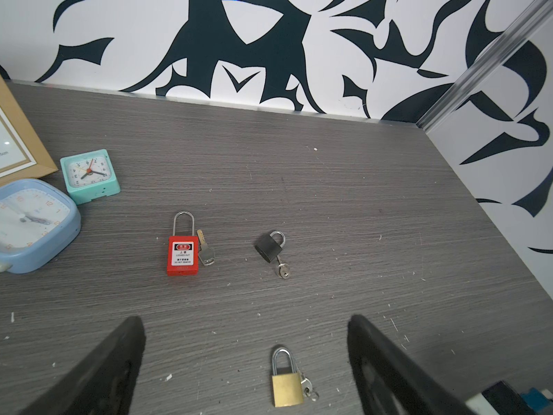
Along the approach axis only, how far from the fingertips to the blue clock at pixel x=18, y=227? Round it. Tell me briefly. It's 16 centimeters.
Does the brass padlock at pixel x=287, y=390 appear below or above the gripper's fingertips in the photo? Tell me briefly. The brass padlock at pixel x=287, y=390 appears below the gripper's fingertips in the photo.
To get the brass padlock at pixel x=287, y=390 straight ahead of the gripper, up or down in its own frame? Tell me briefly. Move down.
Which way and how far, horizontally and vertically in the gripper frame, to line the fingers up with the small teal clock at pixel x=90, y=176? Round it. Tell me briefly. Shift 21 centimeters to the left and 3 centimeters down.
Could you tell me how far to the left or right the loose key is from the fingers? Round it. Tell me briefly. Should be 5 centimeters to the left.
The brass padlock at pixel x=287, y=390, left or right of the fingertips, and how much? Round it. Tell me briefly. Just about 5 centimeters to the right.
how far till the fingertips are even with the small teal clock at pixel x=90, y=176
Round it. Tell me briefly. Roughly 24 centimeters.
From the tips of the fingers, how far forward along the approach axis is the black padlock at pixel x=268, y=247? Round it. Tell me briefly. The black padlock at pixel x=268, y=247: 22 centimeters.
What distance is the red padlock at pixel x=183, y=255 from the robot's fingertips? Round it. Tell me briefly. Close to 22 centimeters.
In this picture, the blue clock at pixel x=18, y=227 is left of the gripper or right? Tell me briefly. That's left.
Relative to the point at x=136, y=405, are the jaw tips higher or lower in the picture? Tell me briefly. In the picture, the jaw tips appear higher than the point at x=136, y=405.
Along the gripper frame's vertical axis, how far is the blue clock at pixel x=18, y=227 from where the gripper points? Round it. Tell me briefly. Move the gripper 6 centimeters down.
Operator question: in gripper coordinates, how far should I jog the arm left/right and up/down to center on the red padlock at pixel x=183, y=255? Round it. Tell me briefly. Move 8 centimeters to the left and 11 centimeters down.
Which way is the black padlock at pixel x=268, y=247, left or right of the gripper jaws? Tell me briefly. Right, no doubt.
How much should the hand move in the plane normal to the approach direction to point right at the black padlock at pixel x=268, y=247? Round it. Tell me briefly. Move 4 centimeters to the right and 13 centimeters down.
